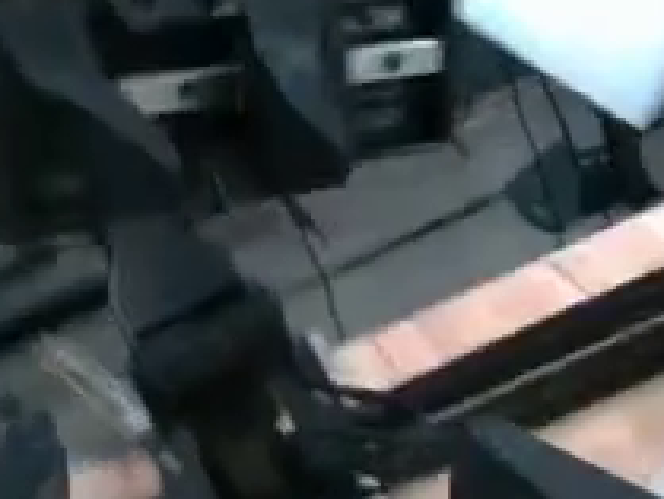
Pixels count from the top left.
(1) Camera-wise, the spot at <344, 33> or the spot at <551, 131>, which is closer? Answer in a sentence.
Solution: Of the two, the spot at <344, 33> and the spot at <551, 131>, the one nearest the camera is the spot at <344, 33>.
(2) What's the distance from my viewpoint to the spot at <208, 354>, in cm? No need to be exact. Answer in a sentence.
Solution: The spot at <208, 354> has a depth from the camera of 53 cm.
(3) Is the spot at <122, 27> or is the spot at <93, 109> the farther one from the camera? Answer in a sentence.
Solution: From the camera's viewpoint, the farther of the spot at <122, 27> and the spot at <93, 109> is the spot at <122, 27>.
(4) Camera-to-spot at <354, 201> range, in cm? No need to be exact. Answer in a sentence.
Solution: From the lens, the spot at <354, 201> is about 330 cm away.
(5) How far are the spot at <112, 23> and the spot at <93, 109> from each other, in cm? No need to be exact. Answer in a sentence.
Solution: The 3D distance between the spot at <112, 23> and the spot at <93, 109> comes to 6 cm.
(6) How far is the spot at <112, 23> from me, looking through this camera, in cm? No need to be exact. Answer in a sentence.
Solution: The range from the camera to the spot at <112, 23> is 27 cm.
(7) Estimate how far the spot at <208, 354> lies from the spot at <344, 33> in the physical scene. Use cm. No need to be exact. Answer in a sentence.
Solution: The Euclidean distance from the spot at <344, 33> to the spot at <208, 354> measures 27 cm.
